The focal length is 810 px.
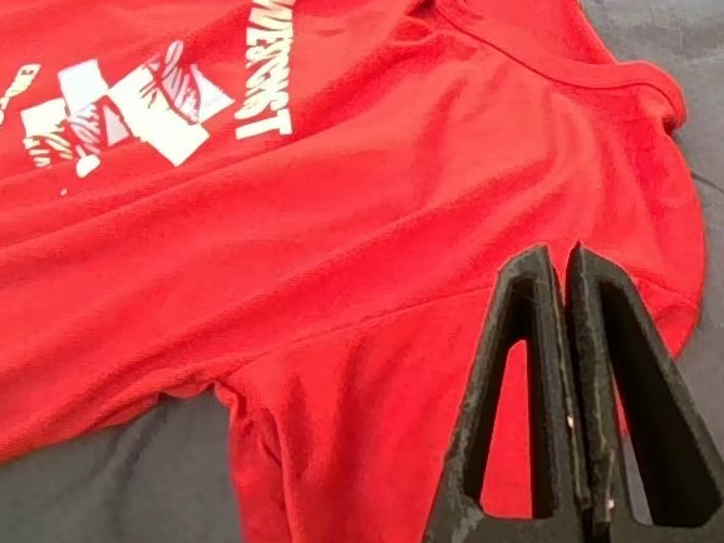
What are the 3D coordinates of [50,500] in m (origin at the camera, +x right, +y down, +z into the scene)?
(-0.103, 0.077, 0.286)

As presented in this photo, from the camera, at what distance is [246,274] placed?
281 millimetres

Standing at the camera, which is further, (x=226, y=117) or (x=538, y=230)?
(x=226, y=117)

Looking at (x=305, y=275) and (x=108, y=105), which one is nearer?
(x=305, y=275)

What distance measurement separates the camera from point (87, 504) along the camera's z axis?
28.1 cm

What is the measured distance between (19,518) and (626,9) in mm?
283

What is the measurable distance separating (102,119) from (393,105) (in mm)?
137

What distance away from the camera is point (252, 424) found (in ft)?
0.846

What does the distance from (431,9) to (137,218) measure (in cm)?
15.2

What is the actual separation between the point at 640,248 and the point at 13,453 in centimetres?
21.9

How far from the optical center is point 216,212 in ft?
1.007

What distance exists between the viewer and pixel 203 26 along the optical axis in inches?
15.37

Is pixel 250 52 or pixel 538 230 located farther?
pixel 250 52

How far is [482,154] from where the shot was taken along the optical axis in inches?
11.01

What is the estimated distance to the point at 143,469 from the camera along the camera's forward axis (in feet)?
0.911

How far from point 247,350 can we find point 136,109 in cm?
16.0

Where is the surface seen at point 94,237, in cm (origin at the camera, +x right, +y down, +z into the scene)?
(-9.8, -1.2, 31.9)

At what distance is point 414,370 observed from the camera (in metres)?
0.241

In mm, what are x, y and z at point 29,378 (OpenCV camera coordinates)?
(-111, 36, 292)

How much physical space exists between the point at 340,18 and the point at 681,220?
206 millimetres

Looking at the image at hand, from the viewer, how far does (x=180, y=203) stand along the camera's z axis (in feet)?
1.030
